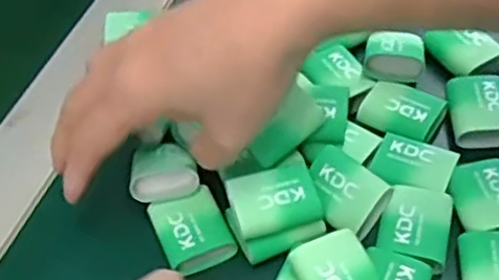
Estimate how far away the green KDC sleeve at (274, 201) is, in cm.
34.3
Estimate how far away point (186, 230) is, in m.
0.34
